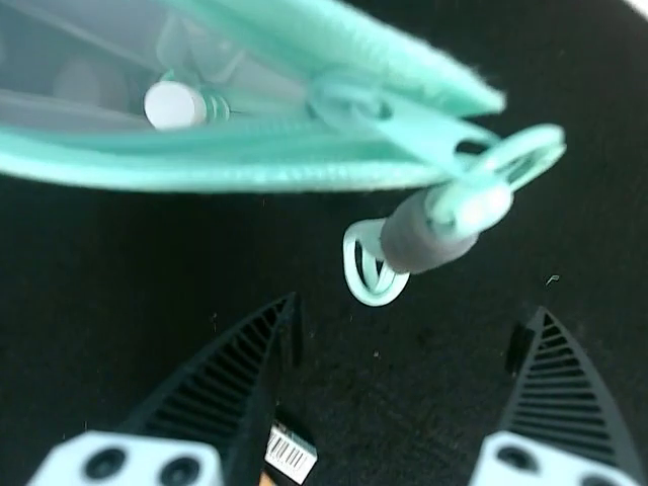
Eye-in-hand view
**Question:** Say the depth of the spot at (x=549, y=73). Use cm. Leave out the unit.
**Answer:** 31.9

**Question:** Give the 3D distance separating the spot at (x=403, y=20) and the spot at (x=231, y=355). Use cm. Leave out the unit.
**Answer:** 28.7

**Question:** Is the spot at (x=161, y=404) nearer to the point the photo was taken from than the spot at (x=485, y=260)? Yes or no?
**Answer:** yes

**Question:** From this vantage point, how far off is the spot at (x=231, y=355)? Use cm. Leave out the unit.
**Answer:** 10.7

